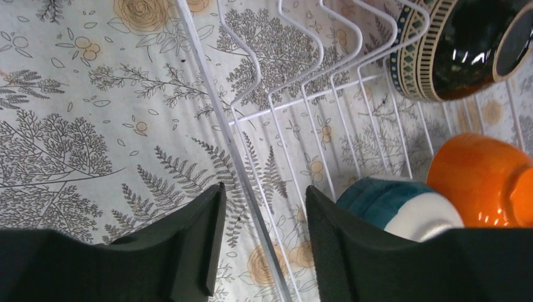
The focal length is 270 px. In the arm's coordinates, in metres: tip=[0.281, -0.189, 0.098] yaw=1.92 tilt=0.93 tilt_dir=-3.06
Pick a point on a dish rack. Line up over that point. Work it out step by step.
Dish rack: pixel (349, 63)
Where the gripper would land: (231, 177)
Error right in the picture ≈ 0.117 m
Error up in the picture ≈ 0.111 m
Picture right, in the arm's axes = (cos(yaw), sin(yaw)) = (cos(1.92), sin(1.92)) = (-0.342, 0.940)
Picture up, in the arm's axes = (-sin(yaw), cos(yaw)) = (-0.940, -0.342)
Move = error right × picture right + error up × picture up = 0.117 × (-0.342, 0.940) + 0.111 × (-0.940, -0.342) = (-0.144, 0.072) m
Target = tip + move = (0.281, -0.189) + (-0.144, 0.072) = (0.137, -0.117) m
Distance to move = √((-0.144)² + 0.072²) = 0.161 m
Lined up before the move (within 0.02 m)? 0.161 ≥ 0.02, so no
